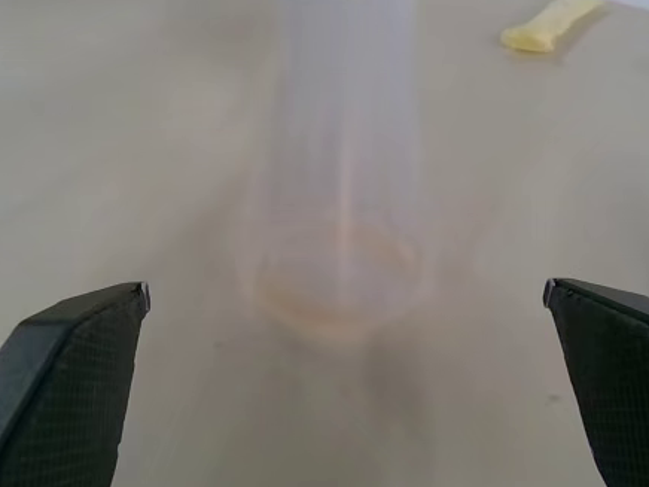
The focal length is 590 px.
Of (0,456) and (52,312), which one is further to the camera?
(52,312)

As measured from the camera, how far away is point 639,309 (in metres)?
0.079

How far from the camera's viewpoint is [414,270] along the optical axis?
270 mm

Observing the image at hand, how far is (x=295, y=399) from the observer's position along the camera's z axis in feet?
0.671

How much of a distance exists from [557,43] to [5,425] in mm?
605

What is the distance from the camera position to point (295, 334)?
233mm

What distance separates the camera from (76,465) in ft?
0.226

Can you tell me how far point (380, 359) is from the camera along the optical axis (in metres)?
0.223

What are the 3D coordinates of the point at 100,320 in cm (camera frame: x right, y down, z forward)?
(-3.1, 1.1, 8.1)

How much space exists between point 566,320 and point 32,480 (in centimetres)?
8.1

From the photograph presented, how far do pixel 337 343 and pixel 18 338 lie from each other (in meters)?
0.167

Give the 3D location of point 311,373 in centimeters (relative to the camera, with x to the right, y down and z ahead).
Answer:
(-0.5, 4.8, 21.6)

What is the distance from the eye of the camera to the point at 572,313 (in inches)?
3.77

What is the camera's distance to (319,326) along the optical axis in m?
0.237

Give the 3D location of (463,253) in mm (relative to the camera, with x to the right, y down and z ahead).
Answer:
(67, 5, 282)

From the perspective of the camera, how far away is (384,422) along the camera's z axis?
0.649 feet

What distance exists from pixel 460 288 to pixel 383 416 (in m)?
0.084

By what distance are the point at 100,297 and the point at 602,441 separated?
7.7cm

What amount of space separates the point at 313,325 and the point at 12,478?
0.600 ft
